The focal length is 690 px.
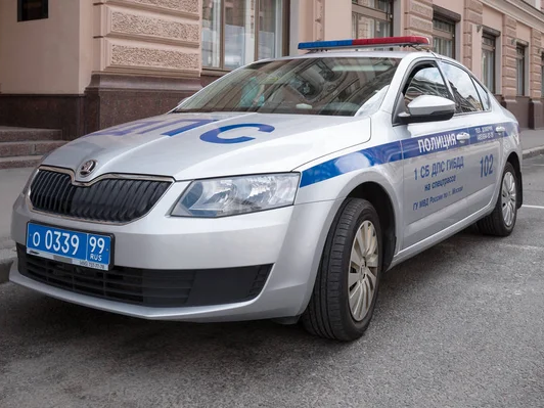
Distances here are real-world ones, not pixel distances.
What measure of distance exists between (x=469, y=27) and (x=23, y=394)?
2045 cm

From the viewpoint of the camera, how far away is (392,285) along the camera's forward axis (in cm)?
434

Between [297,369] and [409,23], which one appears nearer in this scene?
[297,369]

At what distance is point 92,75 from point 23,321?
6.24 m

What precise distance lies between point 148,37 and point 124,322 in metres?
6.86

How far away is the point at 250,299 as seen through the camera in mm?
2862

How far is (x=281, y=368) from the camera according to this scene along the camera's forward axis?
2.97 m

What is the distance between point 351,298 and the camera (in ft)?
10.5

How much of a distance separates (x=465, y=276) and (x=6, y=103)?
790cm

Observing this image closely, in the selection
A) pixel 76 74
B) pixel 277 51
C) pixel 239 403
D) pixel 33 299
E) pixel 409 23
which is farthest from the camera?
pixel 409 23

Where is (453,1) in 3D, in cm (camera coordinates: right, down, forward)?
(519, -579, 1975)

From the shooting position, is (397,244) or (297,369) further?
(397,244)

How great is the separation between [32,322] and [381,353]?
1789mm

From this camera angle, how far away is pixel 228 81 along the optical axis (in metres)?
4.63

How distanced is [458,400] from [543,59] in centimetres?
3179

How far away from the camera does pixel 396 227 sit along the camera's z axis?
365cm

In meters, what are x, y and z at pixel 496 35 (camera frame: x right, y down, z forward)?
(7.83, -5.88, 24.09)

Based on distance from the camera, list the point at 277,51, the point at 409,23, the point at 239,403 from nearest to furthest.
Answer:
1. the point at 239,403
2. the point at 277,51
3. the point at 409,23

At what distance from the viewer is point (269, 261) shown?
9.32ft

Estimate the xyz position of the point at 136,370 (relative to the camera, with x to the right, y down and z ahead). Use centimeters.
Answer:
(-58, 71, 295)

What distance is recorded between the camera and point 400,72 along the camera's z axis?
13.4ft

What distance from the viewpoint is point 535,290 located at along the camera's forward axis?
424 centimetres

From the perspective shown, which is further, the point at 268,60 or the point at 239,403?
the point at 268,60
